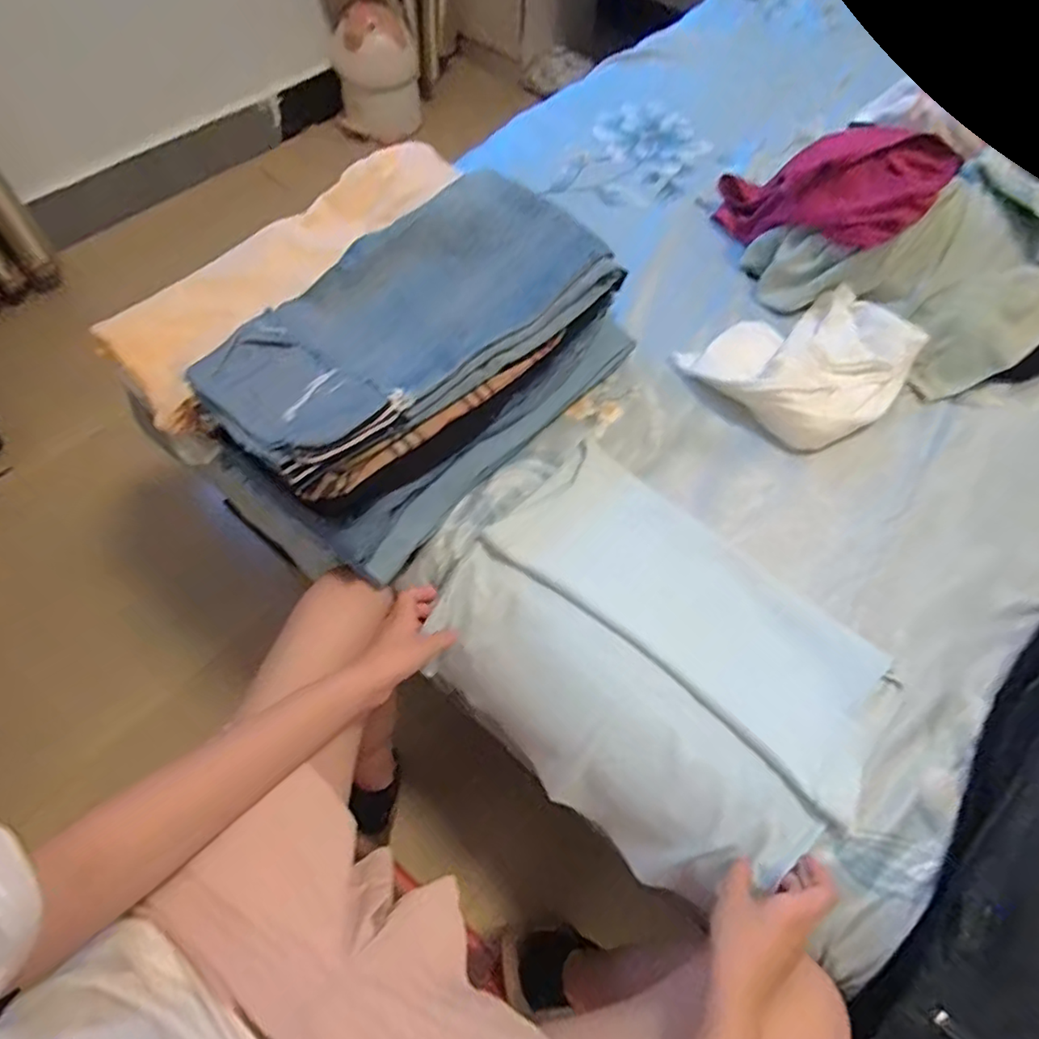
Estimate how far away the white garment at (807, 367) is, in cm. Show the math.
Endpoints: (674, 363), (927, 335)
Real size ≈ 33.0 cm
Size in pixels = √((927 - 674)² + (363 - 335)²) = 255 px
Focal length ≈ 590 px
Depth = focal length · real size / size in pixels = 590 · 33.0 / 255 = 76.4 cm
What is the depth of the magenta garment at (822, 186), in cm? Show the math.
Endpoints: (730, 237), (954, 151)
Real size ≈ 33.9 cm
Size in pixels = √((954 - 730)² + (237 - 151)²) = 240 px
Depth = focal length · real size / size in pixels = 590 · 33.9 / 240 = 83.3 cm
